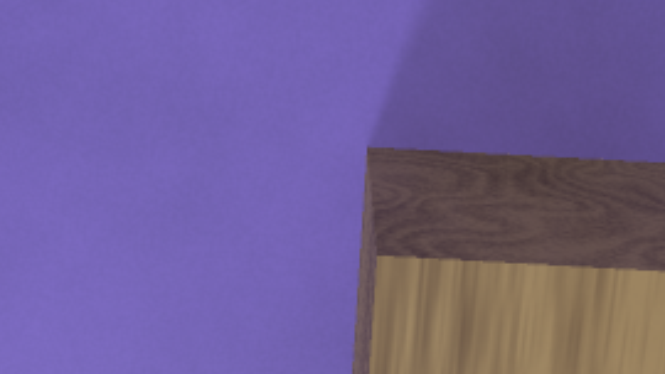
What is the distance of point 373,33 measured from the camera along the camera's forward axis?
177 millimetres

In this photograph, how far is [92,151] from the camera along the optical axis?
18.3cm

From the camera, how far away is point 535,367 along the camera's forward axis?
0.459 feet

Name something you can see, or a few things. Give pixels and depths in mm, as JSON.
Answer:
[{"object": "block", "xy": [515, 328], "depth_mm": 138}]

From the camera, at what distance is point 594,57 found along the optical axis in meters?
0.18
